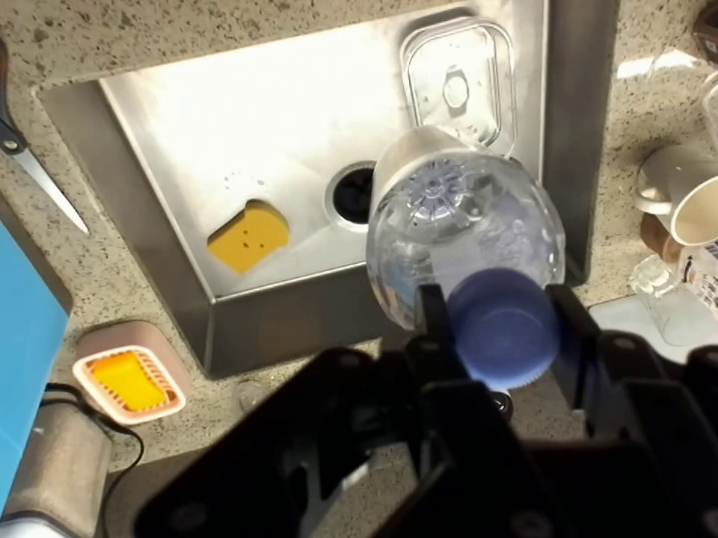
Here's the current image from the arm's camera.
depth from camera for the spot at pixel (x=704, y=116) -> approx. 23.6 inches
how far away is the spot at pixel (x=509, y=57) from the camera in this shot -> approx. 26.3 inches
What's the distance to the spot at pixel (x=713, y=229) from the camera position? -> approx. 24.2 inches
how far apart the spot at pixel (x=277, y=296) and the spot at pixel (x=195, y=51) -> approx. 15.4 inches
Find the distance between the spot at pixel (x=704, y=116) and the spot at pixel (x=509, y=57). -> approx. 9.2 inches
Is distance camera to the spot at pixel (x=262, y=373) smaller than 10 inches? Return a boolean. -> false
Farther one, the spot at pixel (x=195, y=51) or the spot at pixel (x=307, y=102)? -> the spot at pixel (x=307, y=102)
